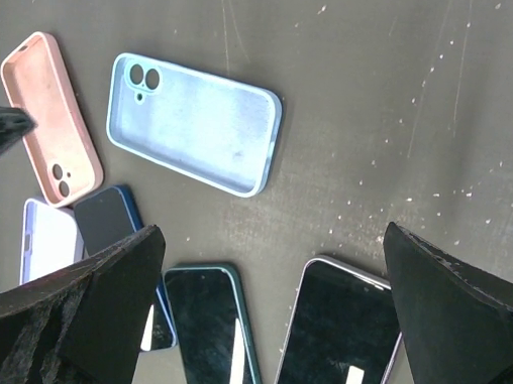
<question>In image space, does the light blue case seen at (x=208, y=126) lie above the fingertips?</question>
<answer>yes</answer>
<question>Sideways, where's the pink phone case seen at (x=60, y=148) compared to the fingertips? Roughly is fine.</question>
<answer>0.21 m left</answer>
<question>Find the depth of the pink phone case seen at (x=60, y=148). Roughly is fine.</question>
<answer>0.37 m</answer>
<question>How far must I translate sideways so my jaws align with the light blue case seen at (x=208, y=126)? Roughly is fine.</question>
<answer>0.05 m left</answer>
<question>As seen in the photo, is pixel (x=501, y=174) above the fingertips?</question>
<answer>yes</answer>
